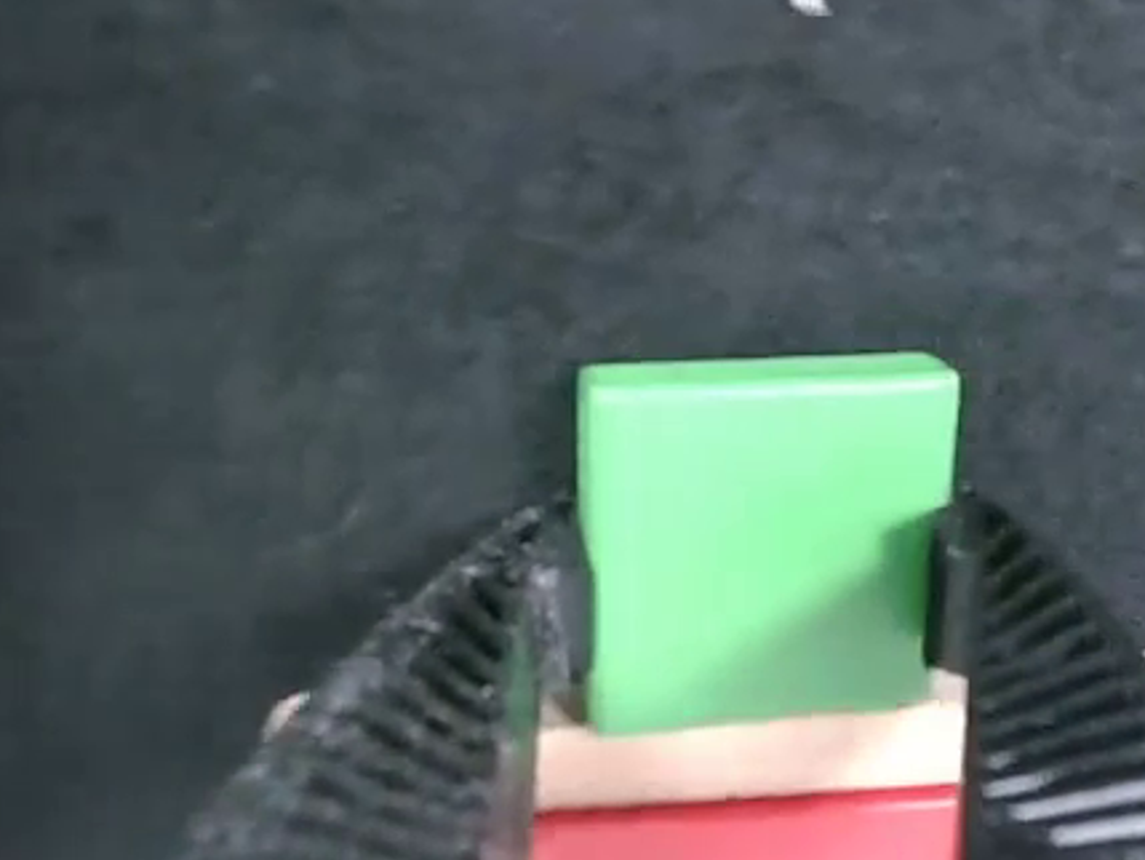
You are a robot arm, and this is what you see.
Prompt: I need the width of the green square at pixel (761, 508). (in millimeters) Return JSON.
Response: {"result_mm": 34}

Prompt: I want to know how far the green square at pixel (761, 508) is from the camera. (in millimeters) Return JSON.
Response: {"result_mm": 117}

